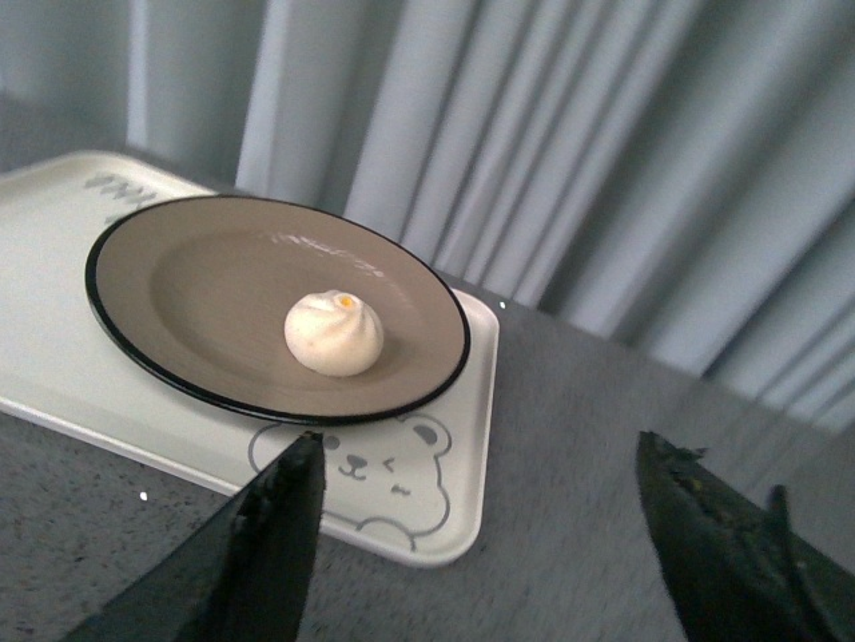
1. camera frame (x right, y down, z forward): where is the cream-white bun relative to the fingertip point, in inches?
(-2.5, -0.8, 8.3)
